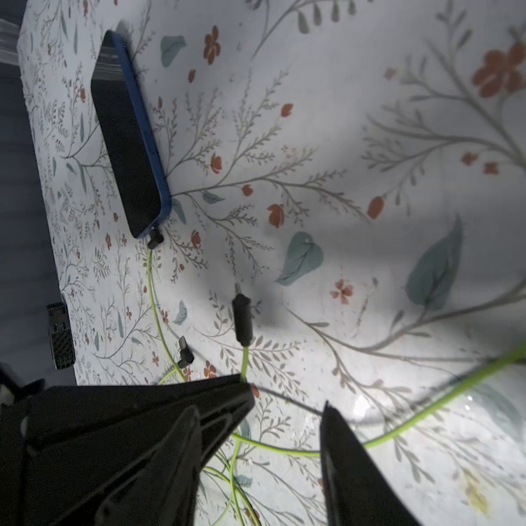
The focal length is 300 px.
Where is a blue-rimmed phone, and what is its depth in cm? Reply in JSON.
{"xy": [117, 101], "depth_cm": 24.0}
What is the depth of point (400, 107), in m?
0.105
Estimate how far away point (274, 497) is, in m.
0.187
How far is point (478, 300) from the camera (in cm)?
9.7
